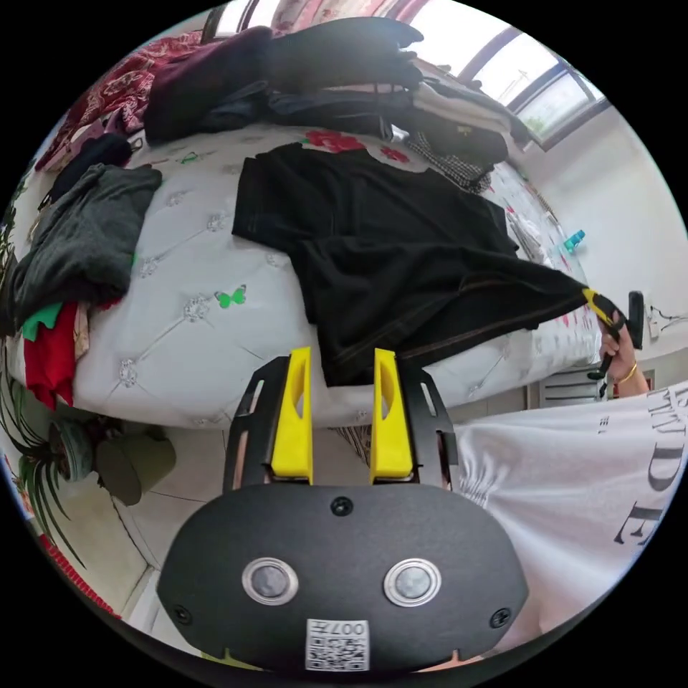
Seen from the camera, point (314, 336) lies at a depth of 21 cm.
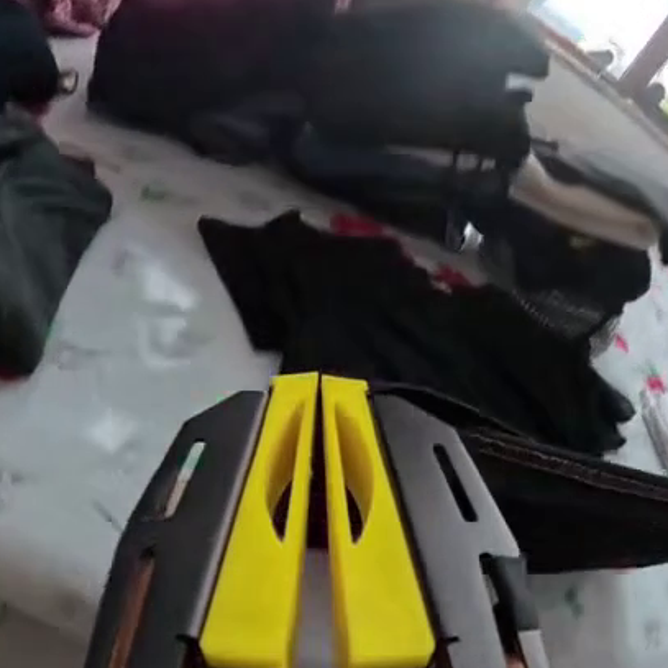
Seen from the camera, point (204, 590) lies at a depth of 6 cm.
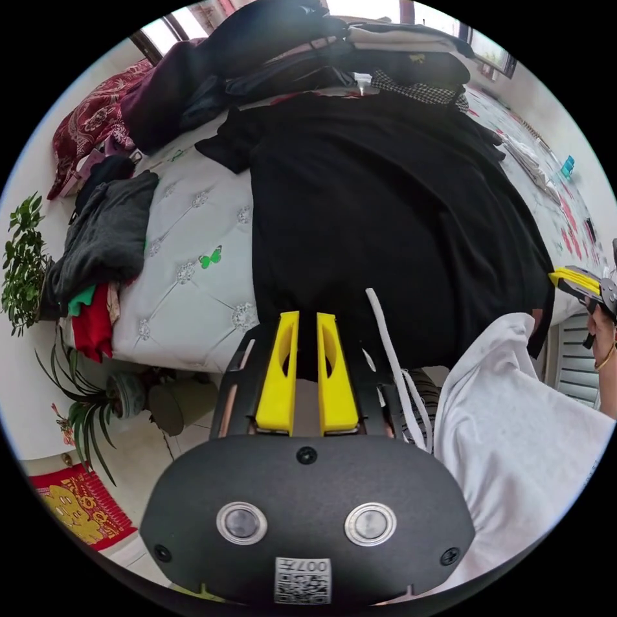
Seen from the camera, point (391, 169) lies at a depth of 18 cm.
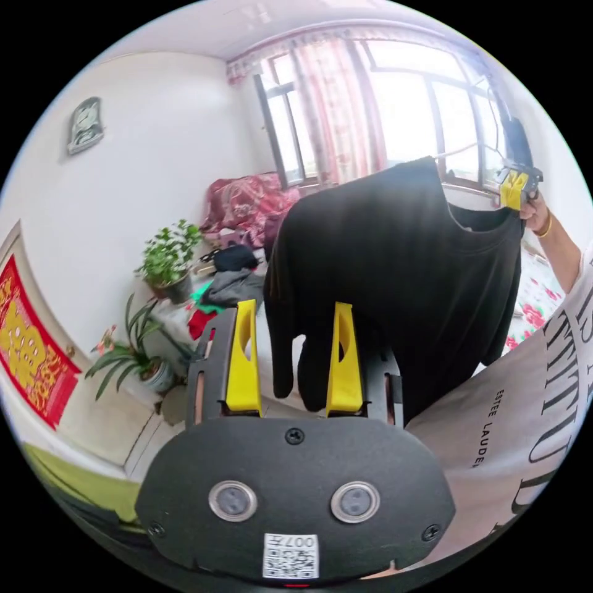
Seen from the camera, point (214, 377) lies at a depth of 7 cm.
